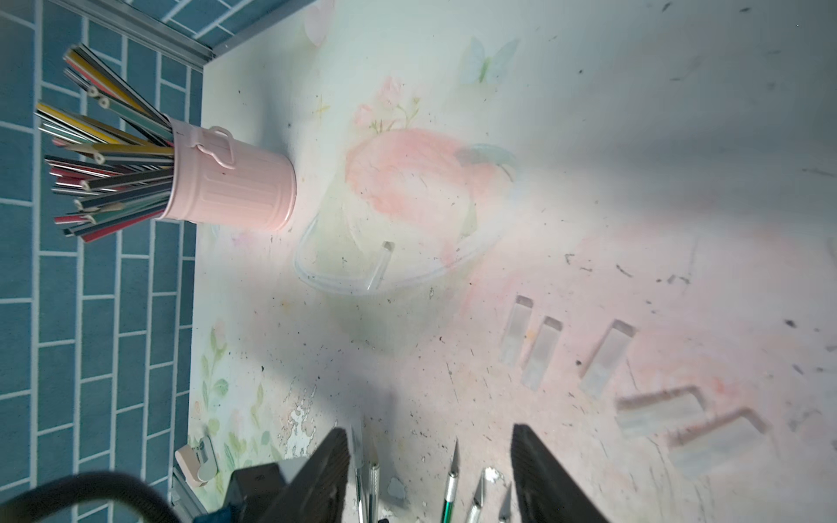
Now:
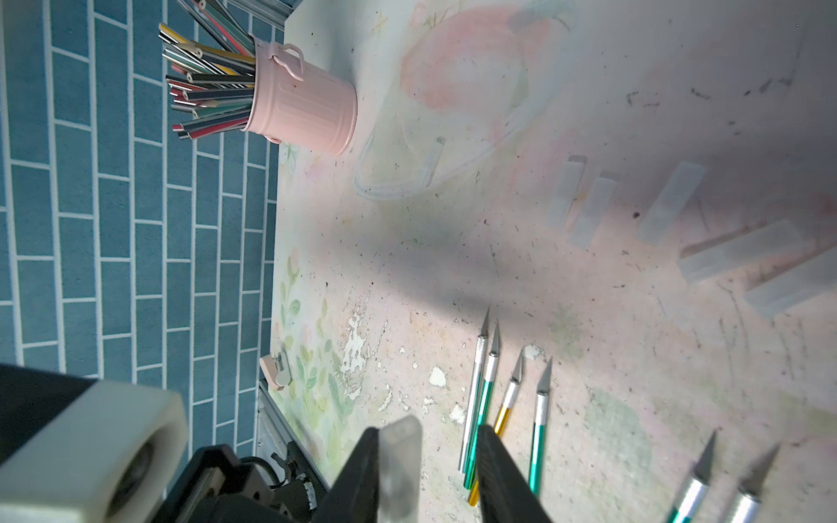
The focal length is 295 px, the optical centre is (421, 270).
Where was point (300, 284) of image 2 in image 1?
[227, 362]
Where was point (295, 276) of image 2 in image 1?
[221, 353]
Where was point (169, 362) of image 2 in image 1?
[40, 475]
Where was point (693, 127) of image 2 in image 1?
[620, 297]
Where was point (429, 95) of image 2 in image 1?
[378, 198]
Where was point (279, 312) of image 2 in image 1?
[200, 389]
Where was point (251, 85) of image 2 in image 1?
[168, 173]
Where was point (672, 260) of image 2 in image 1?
[610, 409]
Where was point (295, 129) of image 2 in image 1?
[224, 214]
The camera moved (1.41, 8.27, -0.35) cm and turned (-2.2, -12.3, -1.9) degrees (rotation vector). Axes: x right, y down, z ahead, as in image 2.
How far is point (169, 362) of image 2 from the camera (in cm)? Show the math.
In image 1: (40, 475)
Lens distortion: small, but non-square pixels can throw off triangulation
Depth: about 56.6 cm
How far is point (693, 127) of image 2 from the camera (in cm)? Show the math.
In image 1: (620, 297)
Lens distortion: small
Corrected for the turn = (620, 297) rotated by (2.2, 12.3, 1.9) degrees = (728, 299)
Parallax in y = 299 - 127 = 172 px
Pixels from centre = 299 - 270 = 29 px
Depth = (focal length * move down - pixels from centre * move ahead) / parallax = (295 * 8.27 - 29 * (-0.35)) / 172 = (2439.65 - (-10.15)) / 172 = 2449.8 / 172 = 14.2 cm
